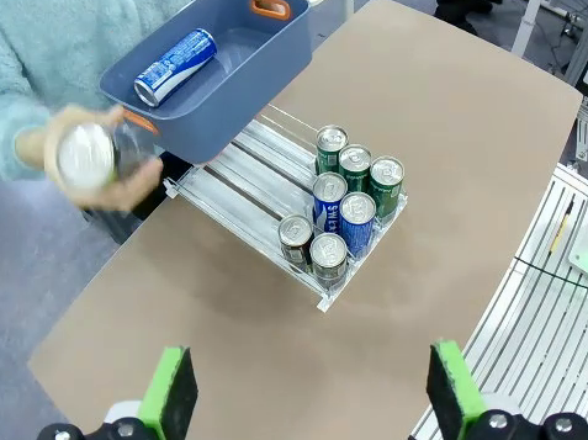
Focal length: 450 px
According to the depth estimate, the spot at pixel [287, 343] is 0.69 metres from the camera.
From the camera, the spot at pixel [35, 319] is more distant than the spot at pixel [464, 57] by 0.72 metres.
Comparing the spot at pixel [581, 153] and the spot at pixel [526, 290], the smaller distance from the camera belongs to the spot at pixel [526, 290].
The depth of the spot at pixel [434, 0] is 2.37 metres.
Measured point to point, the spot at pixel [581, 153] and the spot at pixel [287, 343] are 1.75 metres apart.
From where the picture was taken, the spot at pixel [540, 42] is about 2.17 metres away.
